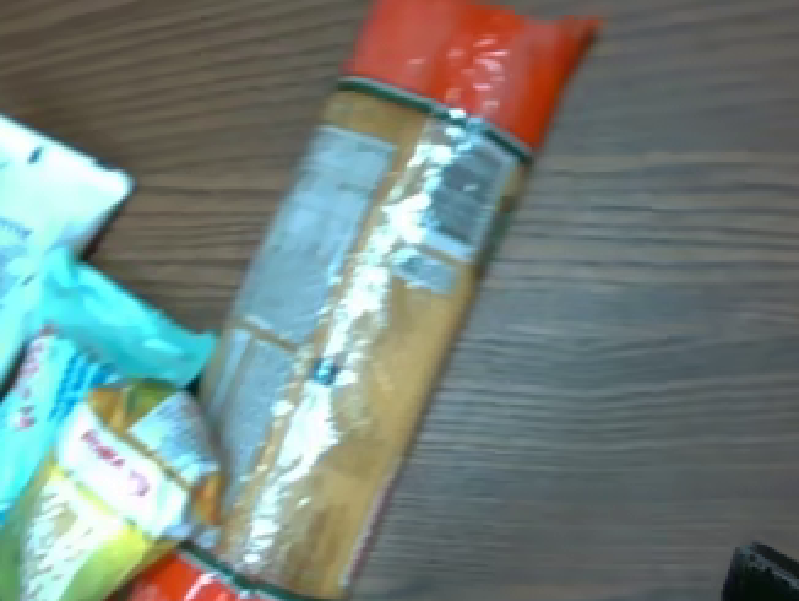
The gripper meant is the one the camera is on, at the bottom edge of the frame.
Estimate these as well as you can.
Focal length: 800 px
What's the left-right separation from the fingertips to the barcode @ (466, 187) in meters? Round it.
Approximately 0.05m right.
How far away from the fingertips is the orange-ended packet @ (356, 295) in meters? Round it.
Estimated at 0.19m.
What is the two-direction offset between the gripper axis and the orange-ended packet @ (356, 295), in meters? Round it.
The gripper should go 0.01m right and 0.05m down.
